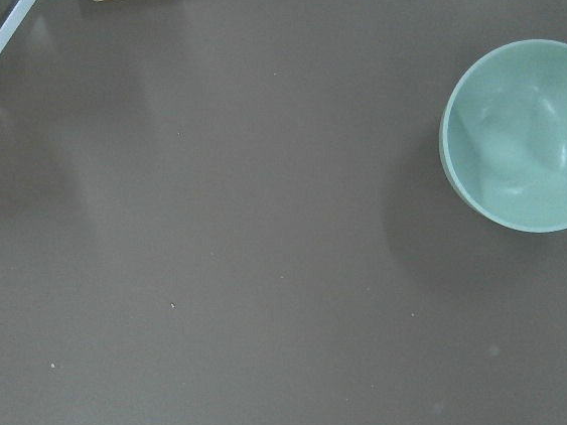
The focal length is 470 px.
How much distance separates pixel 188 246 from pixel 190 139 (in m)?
0.09

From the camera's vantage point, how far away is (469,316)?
1.241ft

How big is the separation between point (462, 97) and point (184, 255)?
0.25 m

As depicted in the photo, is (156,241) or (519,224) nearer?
(519,224)

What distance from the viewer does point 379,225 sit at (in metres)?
0.38

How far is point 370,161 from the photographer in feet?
1.25

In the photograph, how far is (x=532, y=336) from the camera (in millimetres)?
379

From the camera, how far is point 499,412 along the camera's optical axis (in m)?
0.38

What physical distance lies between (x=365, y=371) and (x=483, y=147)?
0.669ft

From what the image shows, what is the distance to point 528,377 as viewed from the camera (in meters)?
0.38

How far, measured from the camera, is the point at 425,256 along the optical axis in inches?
14.92

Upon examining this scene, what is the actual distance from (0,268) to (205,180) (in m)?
0.18

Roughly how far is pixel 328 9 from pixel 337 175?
13.4cm

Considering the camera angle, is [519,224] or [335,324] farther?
[335,324]

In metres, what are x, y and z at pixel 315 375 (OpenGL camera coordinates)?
(0.026, -0.131, -0.373)

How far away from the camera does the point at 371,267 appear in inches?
14.84

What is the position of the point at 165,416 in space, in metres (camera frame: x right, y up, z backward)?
(-0.094, -0.163, -0.370)

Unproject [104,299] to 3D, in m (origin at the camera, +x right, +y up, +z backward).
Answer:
(-0.144, -0.070, -0.371)

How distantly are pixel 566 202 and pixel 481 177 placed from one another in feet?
0.20

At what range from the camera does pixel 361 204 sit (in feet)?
1.24

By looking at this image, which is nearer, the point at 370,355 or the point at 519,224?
the point at 519,224
